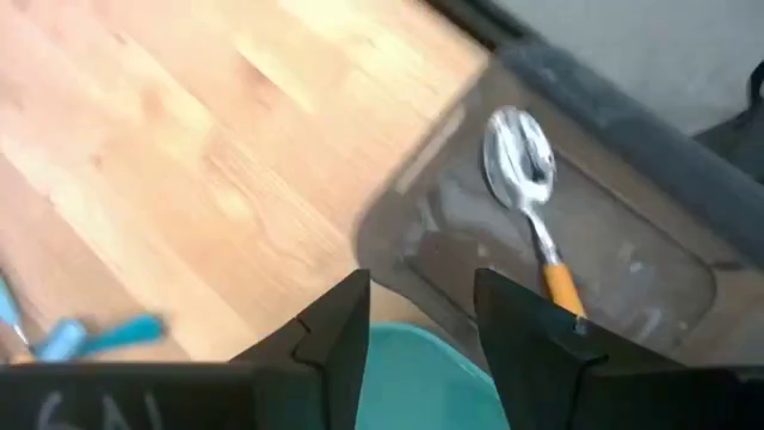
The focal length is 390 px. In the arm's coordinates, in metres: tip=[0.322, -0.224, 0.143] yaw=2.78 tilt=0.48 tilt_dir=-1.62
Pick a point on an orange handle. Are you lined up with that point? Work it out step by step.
Orange handle: pixel (558, 276)
Spot straight below the gripper: (436, 268)
Gap right in the picture ≈ 0.073 m
Gap up in the picture ≈ -0.003 m
Picture right, in the arm's axes = (cos(yaw), sin(yaw)) = (cos(2.78), sin(2.78)) = (-0.935, 0.354)
Picture up, in the arm's axes = (-sin(yaw), cos(yaw)) = (-0.354, -0.935)
Move = gap right · picture right + gap up · picture up = 0.073 · (-0.935, 0.354) + (-0.003) · (-0.354, -0.935) = (-0.067, 0.029) m
New position = tip + move = (0.322, -0.224) + (-0.067, 0.029) = (0.255, -0.195) m
Length of the move = √((-0.067)² + 0.029²) = 0.073 m
Lined up (within 0.02 m)? 0.073 ≥ 0.02, so no
